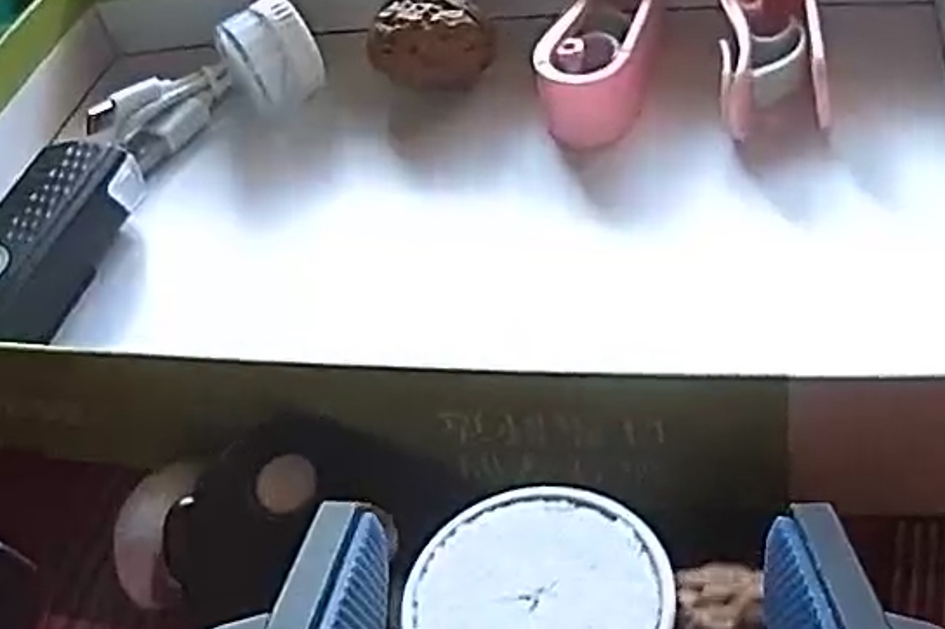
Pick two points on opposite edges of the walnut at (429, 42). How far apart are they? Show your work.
Real size: about 2.9 cm
Edge pixels: (377, 16), (486, 70)
Size in pixels = sqrt((486 - 377)^2 + (70 - 16)^2) = 122 px
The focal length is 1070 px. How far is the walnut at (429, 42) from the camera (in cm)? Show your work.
Distance = focal length * real size / size in pixels = 1070 * 2.9 / 122 = 25.4 cm
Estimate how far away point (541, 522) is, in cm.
13.5
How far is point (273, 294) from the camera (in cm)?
21.8
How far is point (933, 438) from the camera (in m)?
0.142
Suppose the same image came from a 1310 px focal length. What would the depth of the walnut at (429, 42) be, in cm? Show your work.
Distance = focal length * real size / size in pixels = 1310 * 2.9 / 122 = 31.1 cm
